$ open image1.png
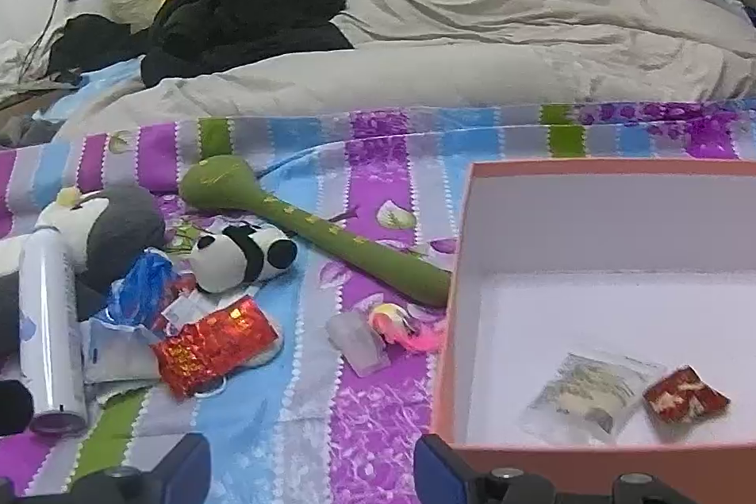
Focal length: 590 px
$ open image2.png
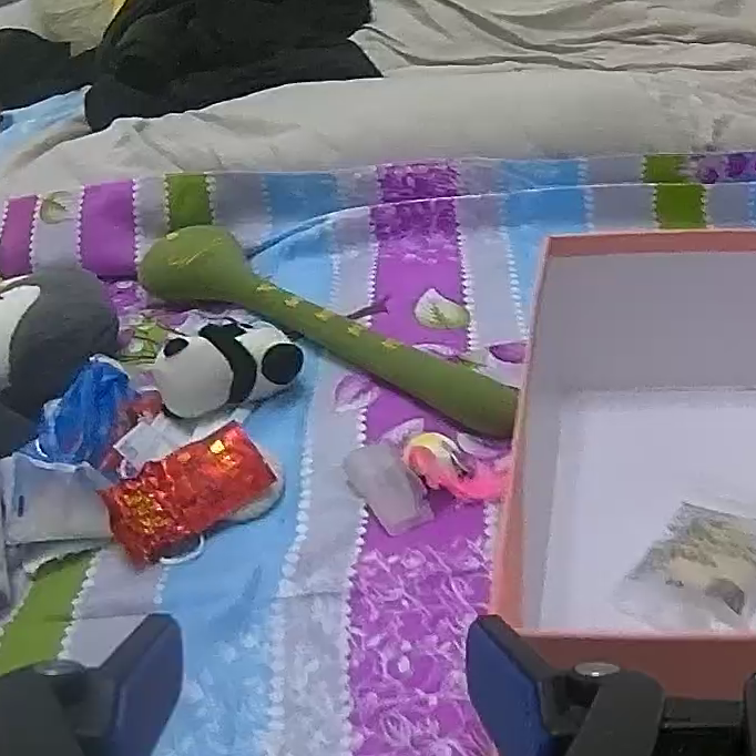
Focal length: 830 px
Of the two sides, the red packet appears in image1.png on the left.
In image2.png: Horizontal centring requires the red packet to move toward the right.
